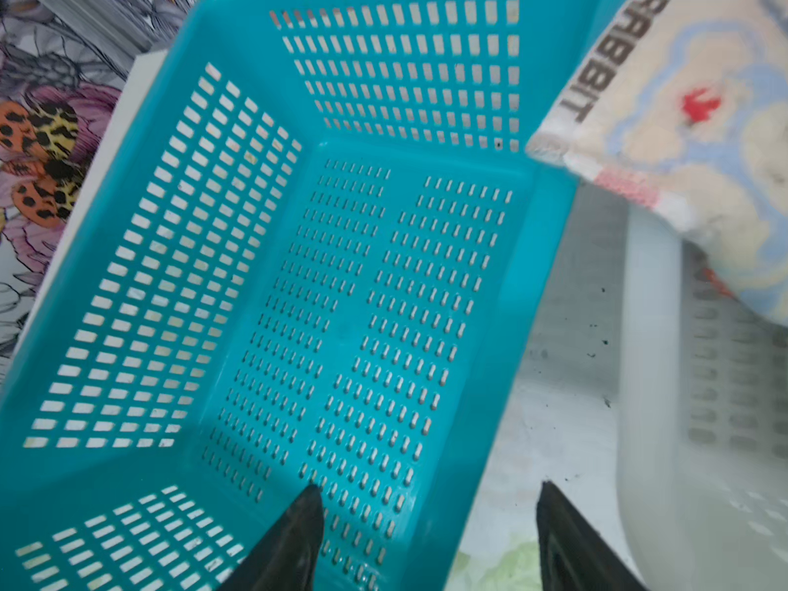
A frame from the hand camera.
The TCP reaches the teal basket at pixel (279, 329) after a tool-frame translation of 117mm to the left, 43mm down and 170mm forward.
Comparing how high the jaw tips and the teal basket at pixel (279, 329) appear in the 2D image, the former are lower.
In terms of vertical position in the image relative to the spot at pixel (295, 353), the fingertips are further down.
